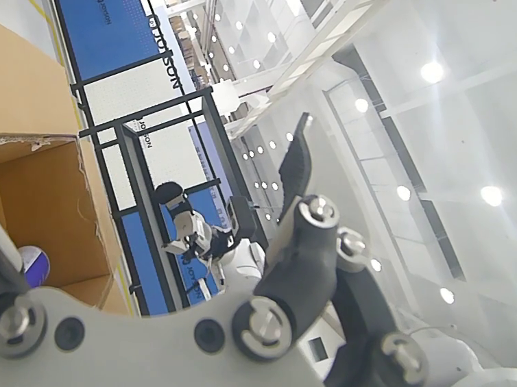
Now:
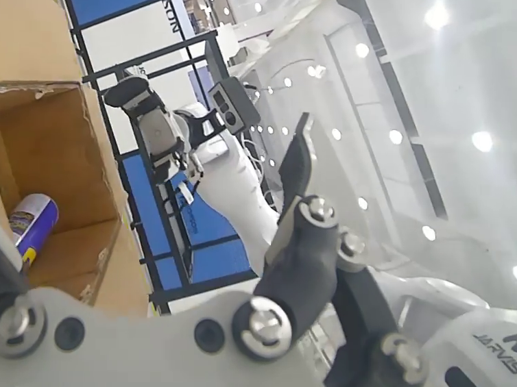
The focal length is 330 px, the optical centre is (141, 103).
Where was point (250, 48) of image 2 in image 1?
[251, 104]
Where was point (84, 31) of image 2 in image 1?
[86, 86]
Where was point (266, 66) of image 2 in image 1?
[267, 121]
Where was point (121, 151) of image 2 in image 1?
[120, 207]
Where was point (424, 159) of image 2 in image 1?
[434, 215]
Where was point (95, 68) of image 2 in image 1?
[96, 122]
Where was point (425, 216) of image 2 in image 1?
[442, 277]
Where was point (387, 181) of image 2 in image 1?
[399, 240]
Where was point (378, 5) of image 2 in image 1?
[373, 62]
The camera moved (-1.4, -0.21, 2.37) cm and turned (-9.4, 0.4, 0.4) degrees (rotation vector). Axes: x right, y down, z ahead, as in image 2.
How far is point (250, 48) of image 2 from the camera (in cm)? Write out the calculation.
Same point in image 1: (251, 104)
Lens distortion: small
Without the rotation = (251, 104) rotated by (9.4, -0.4, -0.4) degrees = (250, 49)
Parallax in y = 49 - 48 = 1 px, too small to triangulate
Depth by eye ≈ 546.4 cm
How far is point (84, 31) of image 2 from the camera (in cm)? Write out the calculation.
Same point in image 1: (86, 86)
Lens distortion: small
Without the rotation = (86, 86) rotated by (9.4, -0.4, -0.4) degrees = (82, 31)
Parallax in x = 82 - 84 = -2 px, too small to triangulate
Depth by eye ≈ 345.1 cm
